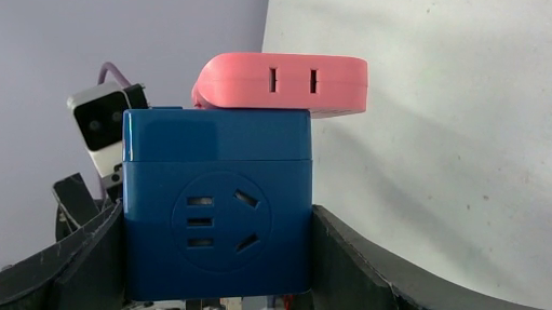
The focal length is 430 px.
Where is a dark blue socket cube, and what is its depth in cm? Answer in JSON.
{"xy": [218, 178], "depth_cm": 12.7}
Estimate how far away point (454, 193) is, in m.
0.288
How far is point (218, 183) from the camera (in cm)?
12.7
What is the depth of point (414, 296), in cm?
7.1
